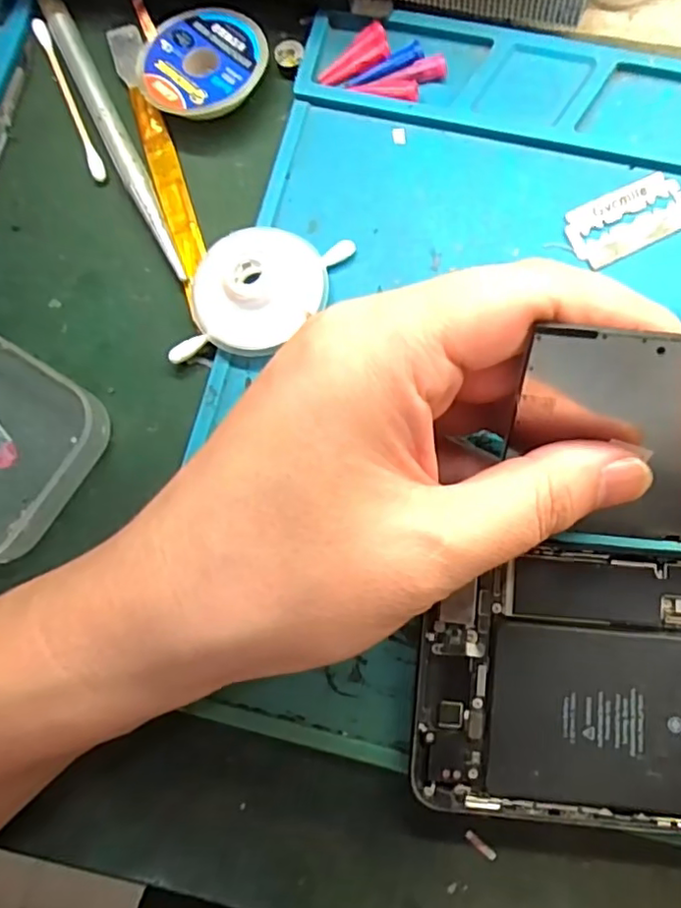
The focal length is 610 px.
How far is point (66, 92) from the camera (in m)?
0.22
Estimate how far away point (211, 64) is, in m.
0.21
